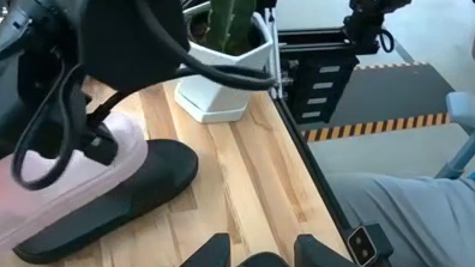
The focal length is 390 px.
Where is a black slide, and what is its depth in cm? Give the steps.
Pixel: (164, 175)
Edges: (42, 264), (188, 147)
Size in pixels = sqrt((188 - 42)^2 + (264 - 147)^2) = 187 px
Actual size ≈ 24.2 cm
Distance from the camera = focal length * actual size / size in pixels = 390 * 24.2 / 187 = 50.5 cm
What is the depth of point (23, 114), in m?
0.24
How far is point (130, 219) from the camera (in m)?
0.50
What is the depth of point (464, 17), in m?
3.04
